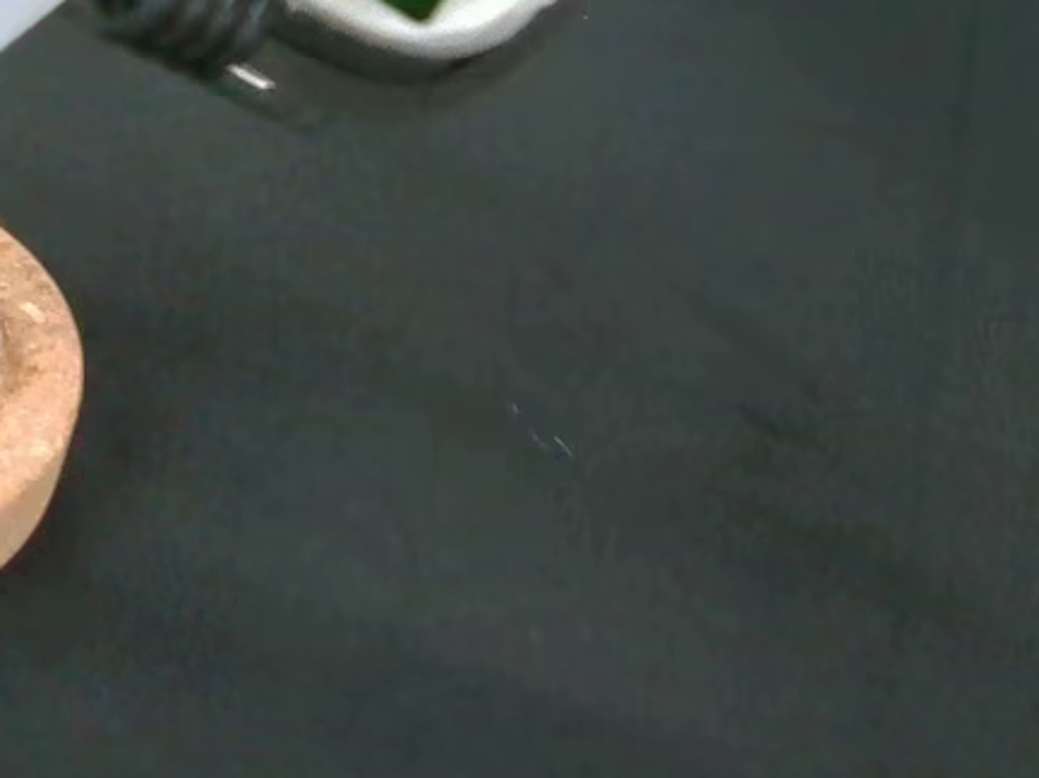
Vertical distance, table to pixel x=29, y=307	29 millimetres
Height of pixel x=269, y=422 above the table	0 millimetres
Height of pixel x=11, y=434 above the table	29 millimetres
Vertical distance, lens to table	281 millimetres
